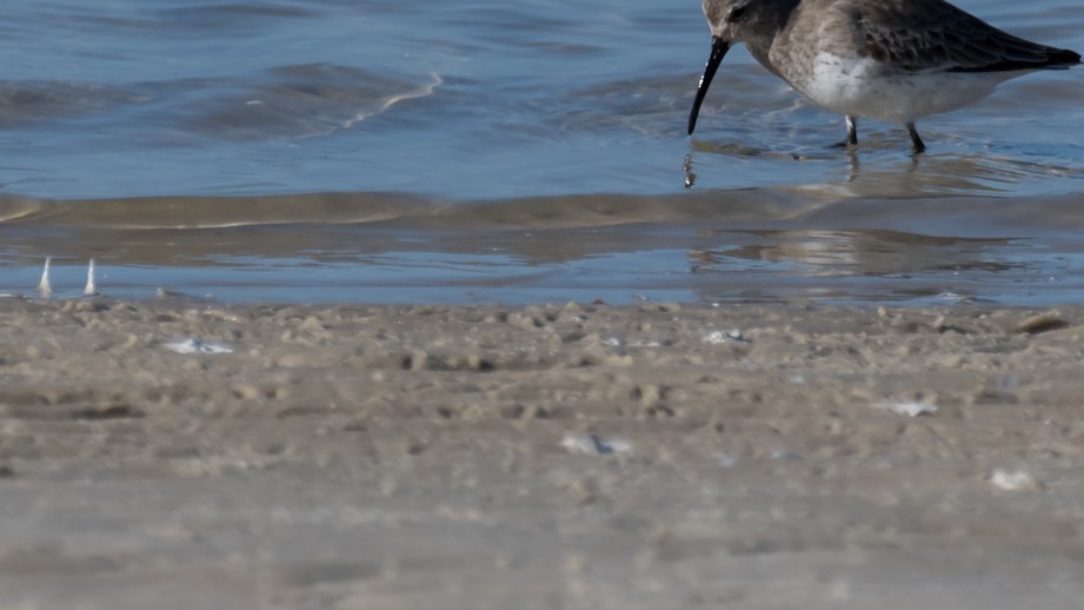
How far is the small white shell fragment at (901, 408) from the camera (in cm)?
836.7
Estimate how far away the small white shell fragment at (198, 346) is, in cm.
903.9
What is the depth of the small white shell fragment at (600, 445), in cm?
780.1
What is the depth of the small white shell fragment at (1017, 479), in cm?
740.2
